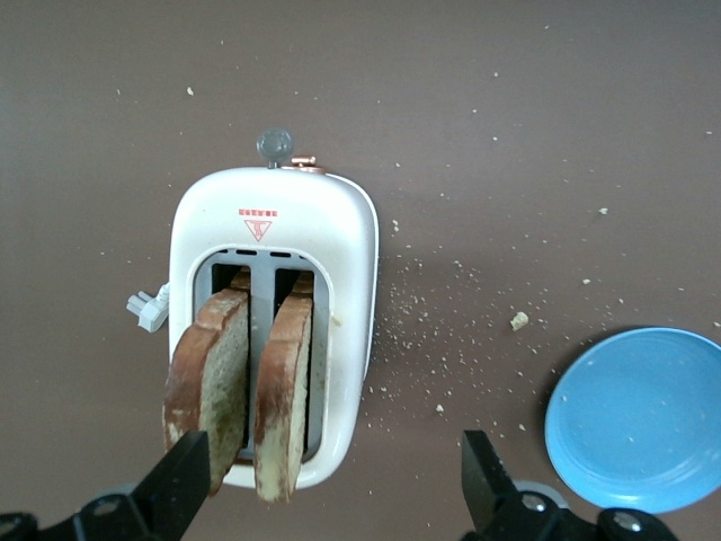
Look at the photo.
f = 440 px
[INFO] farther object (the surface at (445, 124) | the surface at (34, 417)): surface at (34, 417)
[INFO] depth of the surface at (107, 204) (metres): 0.438
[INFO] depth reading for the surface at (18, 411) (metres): 0.488
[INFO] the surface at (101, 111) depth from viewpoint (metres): 0.422
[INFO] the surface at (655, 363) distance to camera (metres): 0.428
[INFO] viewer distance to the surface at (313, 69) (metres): 0.405
